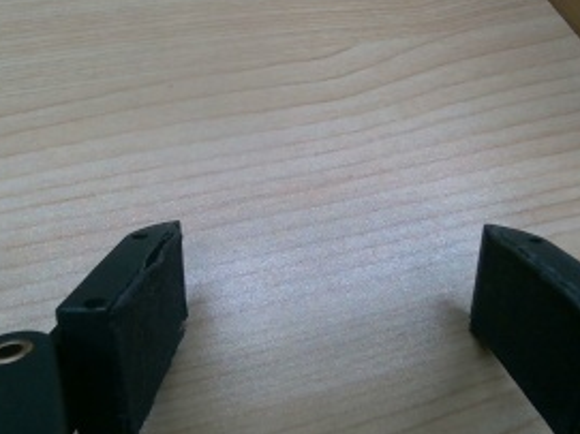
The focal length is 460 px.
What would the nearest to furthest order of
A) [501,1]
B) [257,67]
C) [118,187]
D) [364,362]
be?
[364,362] → [118,187] → [257,67] → [501,1]

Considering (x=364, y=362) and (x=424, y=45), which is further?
(x=424, y=45)

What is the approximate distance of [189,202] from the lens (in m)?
0.120

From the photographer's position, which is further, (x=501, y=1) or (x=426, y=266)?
(x=501, y=1)

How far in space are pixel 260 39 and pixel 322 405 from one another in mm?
115

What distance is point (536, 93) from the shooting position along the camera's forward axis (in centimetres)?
14.3

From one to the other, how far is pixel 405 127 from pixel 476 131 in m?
0.020

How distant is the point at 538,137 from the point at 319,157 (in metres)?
0.063

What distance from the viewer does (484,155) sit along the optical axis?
0.130 metres

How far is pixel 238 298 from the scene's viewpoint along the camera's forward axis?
10.5 cm

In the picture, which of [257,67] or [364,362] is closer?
[364,362]

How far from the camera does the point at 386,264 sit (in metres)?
0.111

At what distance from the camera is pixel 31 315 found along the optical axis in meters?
0.103

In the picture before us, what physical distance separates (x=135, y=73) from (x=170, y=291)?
89 millimetres

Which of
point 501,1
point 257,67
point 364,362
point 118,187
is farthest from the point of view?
point 501,1

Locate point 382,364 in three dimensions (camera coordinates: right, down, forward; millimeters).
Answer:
(20, 31, 98)

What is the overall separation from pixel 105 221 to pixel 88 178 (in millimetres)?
15

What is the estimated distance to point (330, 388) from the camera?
95 mm

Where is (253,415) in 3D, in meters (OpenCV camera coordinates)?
(-0.007, 0.040, 0.092)

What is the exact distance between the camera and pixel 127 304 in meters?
0.064

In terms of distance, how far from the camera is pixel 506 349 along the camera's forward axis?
8.1 centimetres

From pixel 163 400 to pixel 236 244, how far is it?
0.039 meters

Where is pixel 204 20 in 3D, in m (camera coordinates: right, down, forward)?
(-0.029, -0.067, 0.159)
